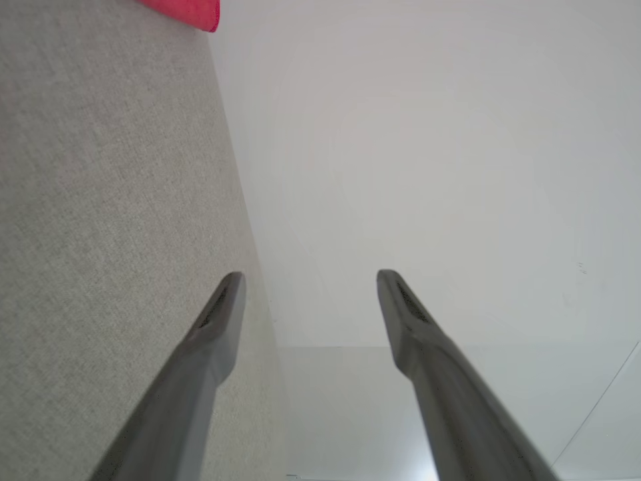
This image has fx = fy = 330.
Prompt: distance from camera to the spot at (7, 131)?
Response: 0.120 m.

Prompt: distance from camera to the spot at (39, 147)?
Response: 0.132 m.

Prompt: distance from camera to the spot at (441, 70)?
Response: 0.431 m.

Prompt: distance from camera to the spot at (197, 33)?
Response: 0.288 m.

Prompt: distance from camera to the spot at (38, 183)?
Response: 0.132 m.

